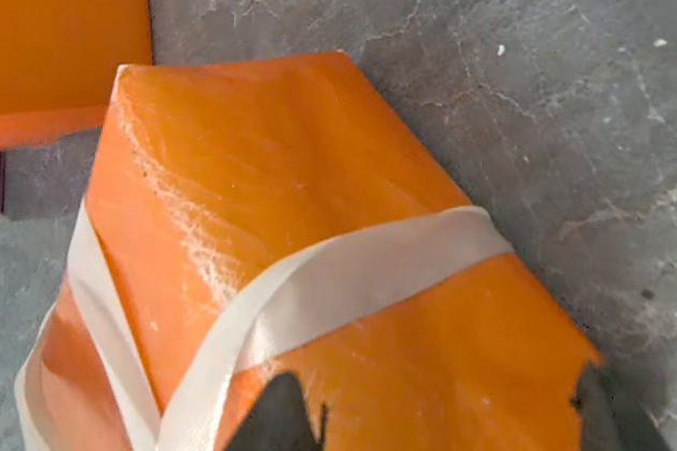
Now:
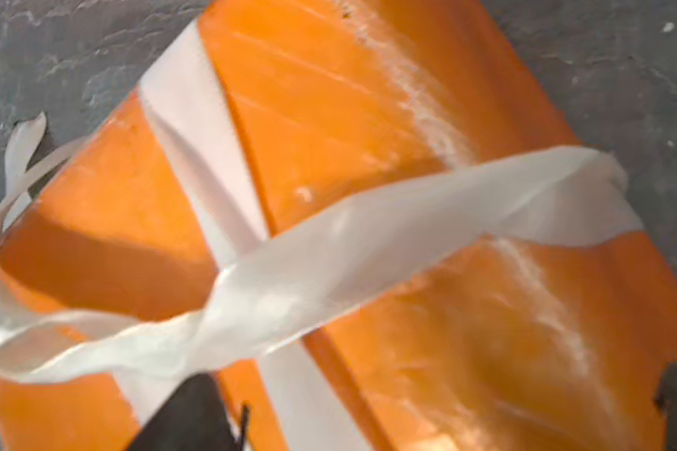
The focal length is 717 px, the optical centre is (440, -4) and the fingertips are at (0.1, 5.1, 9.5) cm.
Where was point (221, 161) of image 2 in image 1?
[113, 308]
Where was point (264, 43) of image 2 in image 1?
[114, 206]
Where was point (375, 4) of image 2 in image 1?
[162, 157]
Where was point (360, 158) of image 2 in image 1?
[172, 292]
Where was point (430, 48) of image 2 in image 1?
[210, 180]
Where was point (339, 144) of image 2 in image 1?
[161, 282]
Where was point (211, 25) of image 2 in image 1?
[90, 198]
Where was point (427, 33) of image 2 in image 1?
[212, 165]
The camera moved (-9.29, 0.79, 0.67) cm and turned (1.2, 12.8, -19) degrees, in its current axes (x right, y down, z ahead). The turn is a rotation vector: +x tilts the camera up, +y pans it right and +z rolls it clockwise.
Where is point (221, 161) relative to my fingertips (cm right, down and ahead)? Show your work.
In image 1: (113, 308)
Lens distortion: small
Without the rotation = (113, 308) rotated by (-1.2, -12.8, 19) degrees = (-216, 204)
Parallax in x = -216 - 221 = -437 px
Pixels from centre = -216 - 440 = -656 px
Depth = (focal length × move right - pixels from centre × move ahead) / parallax = (717 × (-9.29) - (-656) × 0.67) / (-437) = (-6660.93 - (-439.52)) / (-437) = -6221.41 / (-437) = 14.2 cm
Right of the camera ≈ -4.3 cm
Down from the camera ≈ 3.1 cm
From the fingertips = (right, down, depth) - fingertips = (-4.3, 3.1, 14.2) - (0.1, 5.1, 9.5) = (-4.4, -2.0, 4.7) cm
If I closed now, would that point be between the fingertips? no
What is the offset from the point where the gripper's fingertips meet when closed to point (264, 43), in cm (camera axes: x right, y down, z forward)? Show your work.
In image 1: (114, 206)
Lens distortion: small
Without the rotation = (114, 206) rotated by (-1.2, -12.8, 19) degrees = (-171, 90)
Parallax in x = -171 - 264 = -435 px
Pixels from centre = -171 - 440 = -611 px
Depth = (focal length × move right - pixels from centre × move ahead) / parallax = (717 × (-9.29) - (-611) × 0.67) / (-435) = (-6660.93 - (-409.37)) / (-435) = -6251.56 / (-435) = 14.4 cm
Right of the camera = (x - centre x) × depth / focal length = (264 - 440) × 14.4 / 717 = -3.5 cm
Down from the camera = (y - centre y) × depth / focal length = (43 - (-4)) × 14.4 / 717 = 0.9 cm
From the fingertips = (right, down, depth) - fingertips = (-3.5, 0.9, 14.4) - (0.1, 5.1, 9.5) = (-3.6, -4.2, 4.9) cm
If I closed now, would that point be between the fingertips? no
